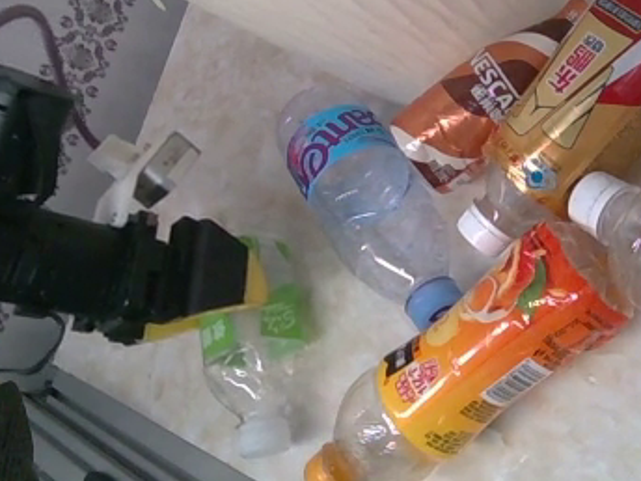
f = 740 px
How far to the left or right of where the gripper is pointing is the orange juice bottle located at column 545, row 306?
(A) left: 0.075 metres (B) right: 0.075 metres
B
gripper pushed 0.4 metres where it points... still short of the orange juice bottle?
(A) Yes (B) No
B
